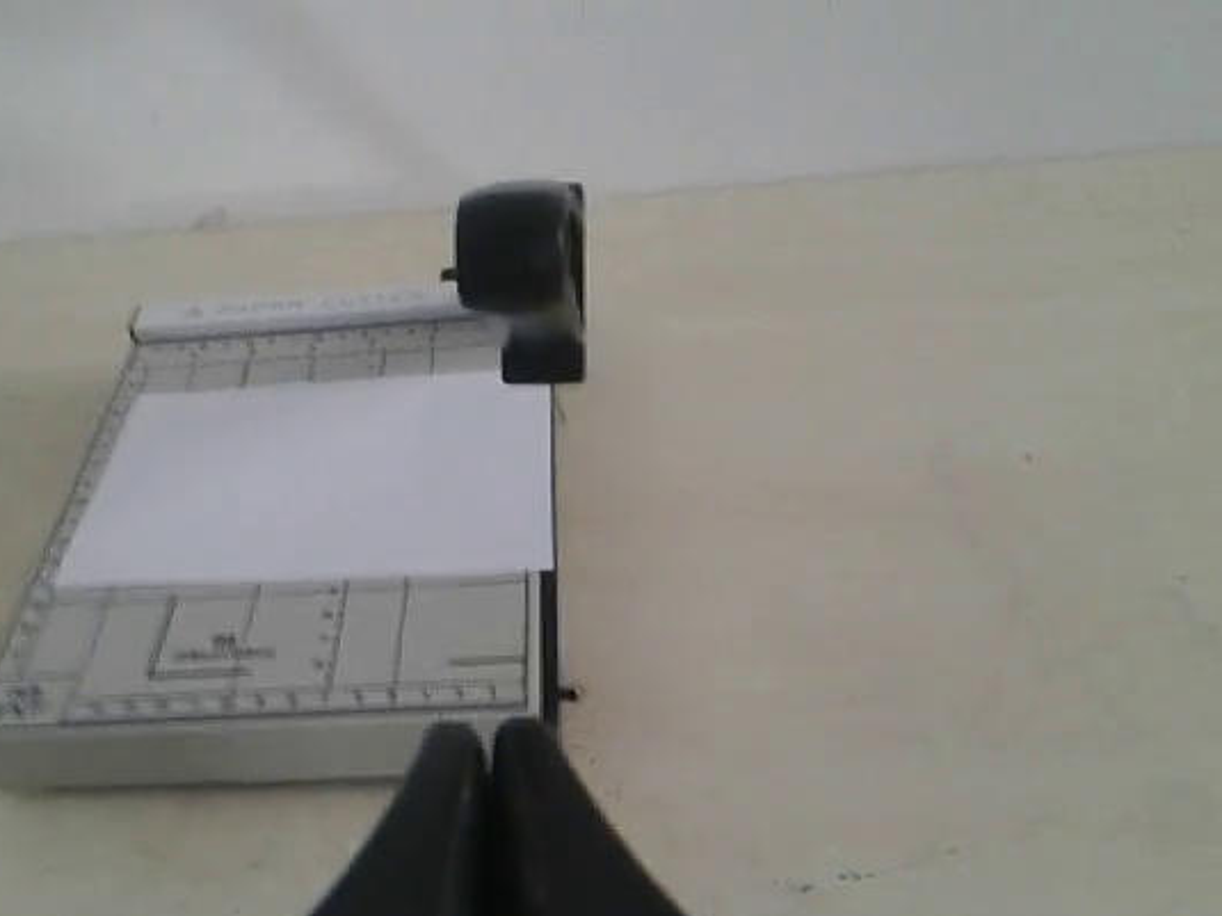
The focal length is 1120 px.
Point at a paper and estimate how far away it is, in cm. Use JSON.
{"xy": [382, 478], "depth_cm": 39.9}
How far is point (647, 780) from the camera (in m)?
0.340
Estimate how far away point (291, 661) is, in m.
0.342
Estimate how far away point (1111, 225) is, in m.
0.517
